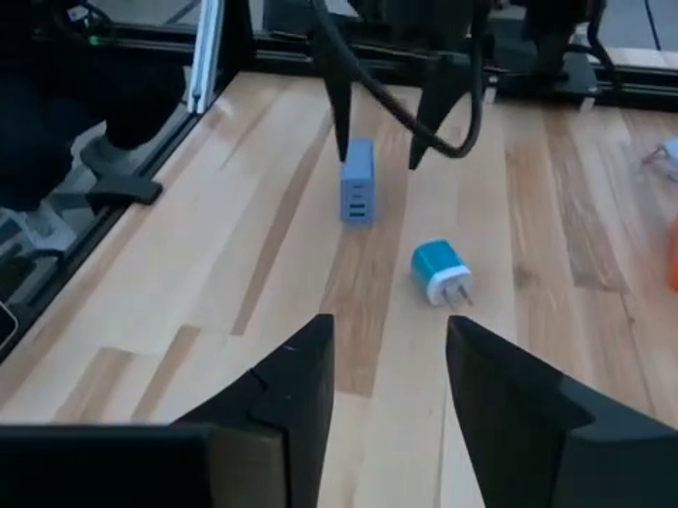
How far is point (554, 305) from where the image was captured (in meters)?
0.318

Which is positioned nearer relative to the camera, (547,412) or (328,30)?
(547,412)

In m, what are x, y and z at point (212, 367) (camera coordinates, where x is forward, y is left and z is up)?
(0.286, 0.078, -0.071)

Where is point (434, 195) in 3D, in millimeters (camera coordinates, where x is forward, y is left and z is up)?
(405, -84, 52)

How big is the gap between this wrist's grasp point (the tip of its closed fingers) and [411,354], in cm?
19.1

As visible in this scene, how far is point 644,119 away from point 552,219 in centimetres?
22.9

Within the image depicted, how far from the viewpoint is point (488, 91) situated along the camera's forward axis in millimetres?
517

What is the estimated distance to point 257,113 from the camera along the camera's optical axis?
19.88 inches

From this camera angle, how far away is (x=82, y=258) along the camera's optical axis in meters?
0.353

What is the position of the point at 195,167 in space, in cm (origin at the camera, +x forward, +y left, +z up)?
(43.4, 13.4, 8.1)

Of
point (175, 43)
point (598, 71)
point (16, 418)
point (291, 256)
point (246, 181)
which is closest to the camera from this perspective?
point (16, 418)

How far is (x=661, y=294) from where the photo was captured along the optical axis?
1.063ft

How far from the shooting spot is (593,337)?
299 millimetres

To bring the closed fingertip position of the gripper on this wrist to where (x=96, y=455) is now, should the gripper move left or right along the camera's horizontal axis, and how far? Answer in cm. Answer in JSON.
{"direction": "left", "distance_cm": 3.2}

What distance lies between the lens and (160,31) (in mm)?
611

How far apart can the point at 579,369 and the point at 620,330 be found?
0.048 m

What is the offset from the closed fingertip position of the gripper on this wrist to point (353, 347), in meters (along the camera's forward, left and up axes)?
(0.187, 0.003, -0.041)

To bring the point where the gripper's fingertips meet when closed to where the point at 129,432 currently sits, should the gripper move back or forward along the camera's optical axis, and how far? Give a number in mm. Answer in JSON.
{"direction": "back", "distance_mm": 73}

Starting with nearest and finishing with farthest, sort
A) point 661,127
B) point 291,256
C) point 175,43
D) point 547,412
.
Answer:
point 547,412, point 291,256, point 661,127, point 175,43

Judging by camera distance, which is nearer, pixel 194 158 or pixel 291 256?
pixel 291 256

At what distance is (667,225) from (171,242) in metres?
0.407

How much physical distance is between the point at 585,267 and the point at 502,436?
31.3 cm

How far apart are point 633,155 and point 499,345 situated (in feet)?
1.503

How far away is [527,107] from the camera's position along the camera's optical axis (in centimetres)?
51.4

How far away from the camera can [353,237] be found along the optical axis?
367 mm

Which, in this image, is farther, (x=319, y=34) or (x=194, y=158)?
(x=194, y=158)

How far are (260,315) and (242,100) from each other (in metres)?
0.308
